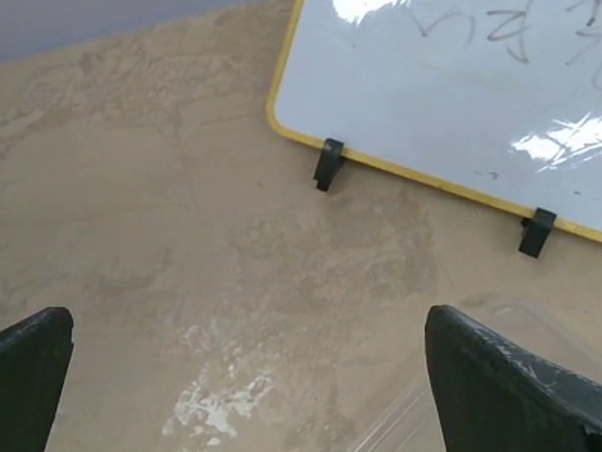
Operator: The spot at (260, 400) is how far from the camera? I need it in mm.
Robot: 391 mm
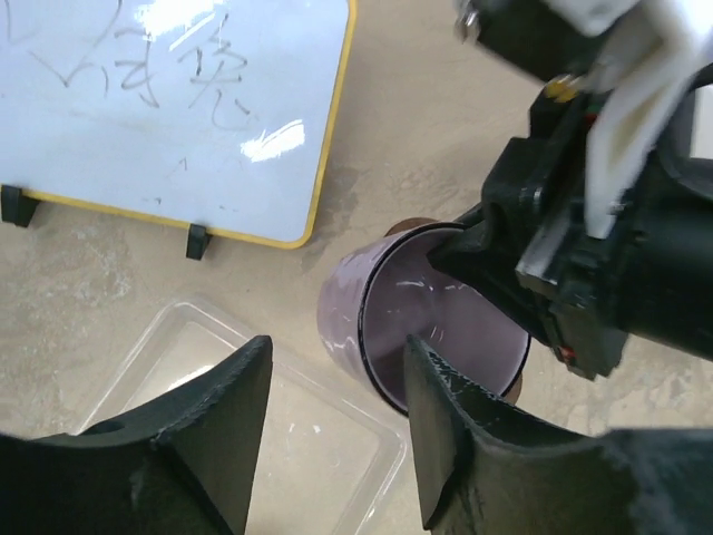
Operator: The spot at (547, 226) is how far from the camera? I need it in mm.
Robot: 118 mm
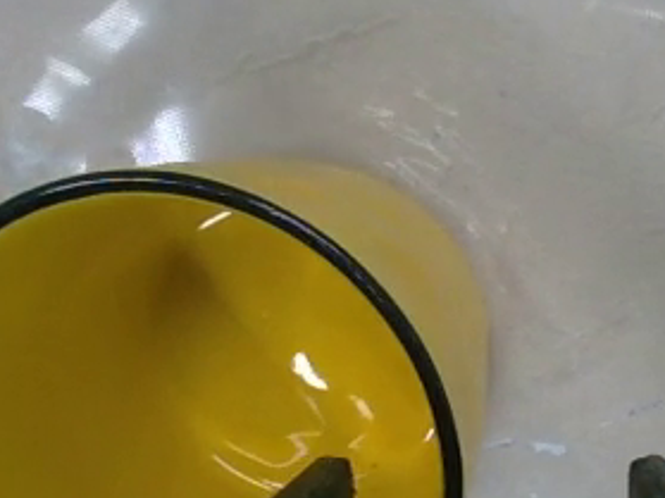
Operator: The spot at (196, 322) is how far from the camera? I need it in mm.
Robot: 221 mm
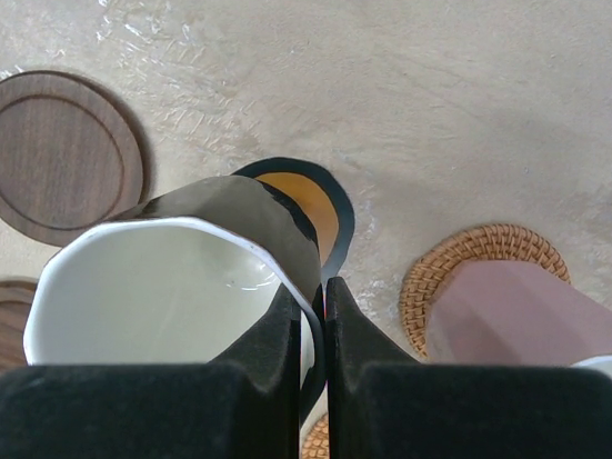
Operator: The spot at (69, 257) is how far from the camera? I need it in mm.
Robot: 116 mm
